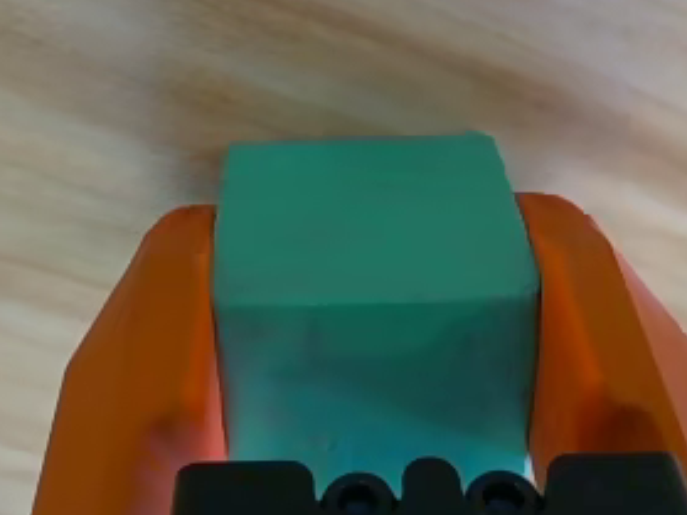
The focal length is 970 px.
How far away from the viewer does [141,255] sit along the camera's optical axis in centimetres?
12.6

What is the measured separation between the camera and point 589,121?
0.15 metres

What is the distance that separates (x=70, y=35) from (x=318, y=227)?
0.148 ft

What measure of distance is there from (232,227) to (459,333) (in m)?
0.03

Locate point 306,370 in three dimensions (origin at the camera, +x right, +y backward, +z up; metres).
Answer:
(-0.005, -0.125, -0.014)

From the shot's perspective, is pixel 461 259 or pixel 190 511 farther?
pixel 461 259

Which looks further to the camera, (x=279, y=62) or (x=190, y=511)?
(x=279, y=62)

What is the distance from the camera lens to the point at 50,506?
9.5 cm

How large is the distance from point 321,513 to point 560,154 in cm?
8.6

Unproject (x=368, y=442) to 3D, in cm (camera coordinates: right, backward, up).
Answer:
(0.3, -13.2, -2.4)

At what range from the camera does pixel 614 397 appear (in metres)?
0.10

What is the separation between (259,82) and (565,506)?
0.08 meters

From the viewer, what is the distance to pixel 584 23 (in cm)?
13.6

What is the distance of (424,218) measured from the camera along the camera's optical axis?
13.1 centimetres

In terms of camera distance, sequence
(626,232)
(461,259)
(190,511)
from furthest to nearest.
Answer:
(626,232), (461,259), (190,511)

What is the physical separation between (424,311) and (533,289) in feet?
0.04

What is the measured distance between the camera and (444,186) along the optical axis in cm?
13.6

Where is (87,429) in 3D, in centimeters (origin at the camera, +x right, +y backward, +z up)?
(-2.7, -10.2, -1.8)

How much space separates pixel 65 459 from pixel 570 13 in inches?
3.49

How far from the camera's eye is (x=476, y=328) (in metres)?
0.12

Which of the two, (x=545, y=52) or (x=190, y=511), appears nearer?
(x=190, y=511)

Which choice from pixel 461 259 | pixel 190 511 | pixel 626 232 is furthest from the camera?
pixel 626 232

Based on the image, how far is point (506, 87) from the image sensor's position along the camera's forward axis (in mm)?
142
